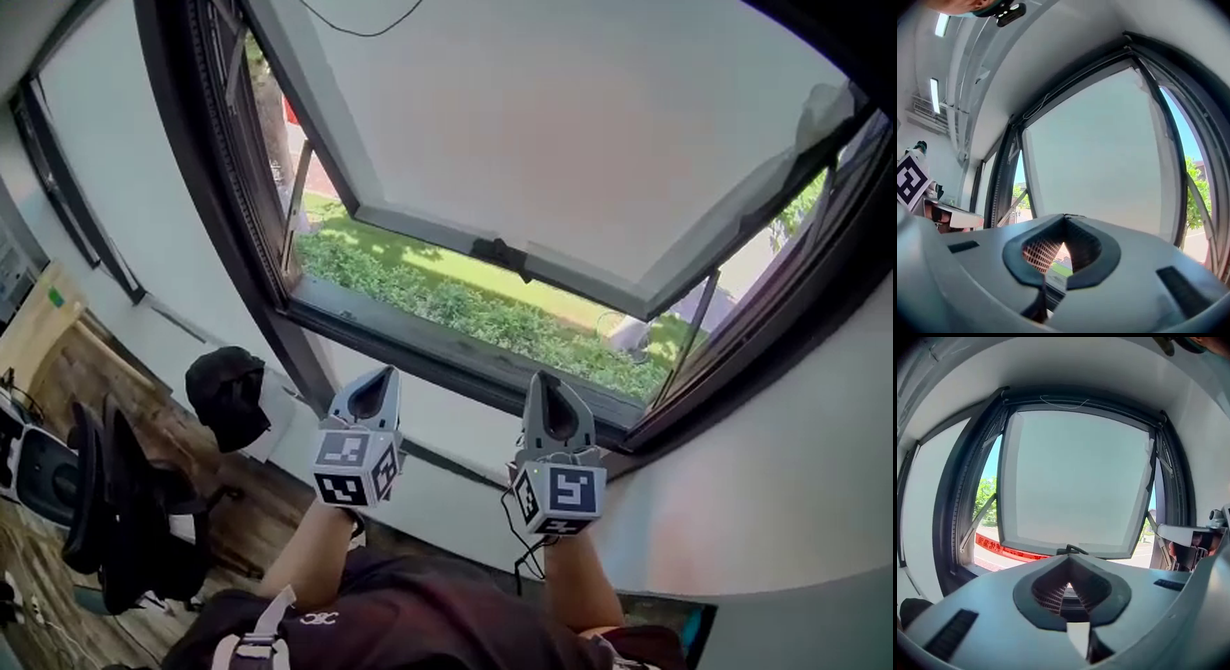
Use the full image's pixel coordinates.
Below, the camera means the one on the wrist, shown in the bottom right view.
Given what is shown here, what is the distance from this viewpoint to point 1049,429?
41.0cm

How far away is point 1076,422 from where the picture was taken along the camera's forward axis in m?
0.397

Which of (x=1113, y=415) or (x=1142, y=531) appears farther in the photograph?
(x=1142, y=531)

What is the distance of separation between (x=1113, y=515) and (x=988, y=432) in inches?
27.68

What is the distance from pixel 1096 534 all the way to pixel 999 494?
548 mm

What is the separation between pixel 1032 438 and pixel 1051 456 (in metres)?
0.141

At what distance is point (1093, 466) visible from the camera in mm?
435

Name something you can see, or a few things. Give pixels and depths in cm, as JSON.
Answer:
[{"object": "sash", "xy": [1076, 480], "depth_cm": 45.3}]

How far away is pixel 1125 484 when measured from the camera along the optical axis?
1.436ft

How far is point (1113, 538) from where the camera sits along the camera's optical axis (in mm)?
501

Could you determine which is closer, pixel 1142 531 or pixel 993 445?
pixel 993 445

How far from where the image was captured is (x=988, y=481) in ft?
1.358

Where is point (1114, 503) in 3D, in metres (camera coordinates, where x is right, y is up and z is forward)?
(0.259, -0.002, 0.462)

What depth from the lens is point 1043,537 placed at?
0.520 metres

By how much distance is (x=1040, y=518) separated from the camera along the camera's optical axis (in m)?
0.499

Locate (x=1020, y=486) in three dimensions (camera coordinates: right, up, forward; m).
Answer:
(-0.214, 0.083, 0.473)

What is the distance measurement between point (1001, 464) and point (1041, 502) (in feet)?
0.898
